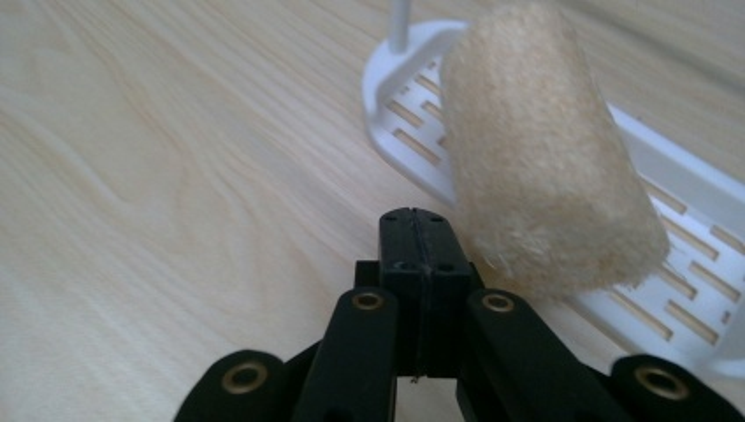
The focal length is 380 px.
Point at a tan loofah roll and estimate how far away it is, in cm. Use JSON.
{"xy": [536, 157], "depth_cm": 10.3}
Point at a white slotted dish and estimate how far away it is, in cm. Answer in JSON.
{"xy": [675, 319], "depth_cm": 12.6}
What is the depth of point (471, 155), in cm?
11.5
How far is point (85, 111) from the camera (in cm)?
16.1
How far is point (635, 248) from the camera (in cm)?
9.7
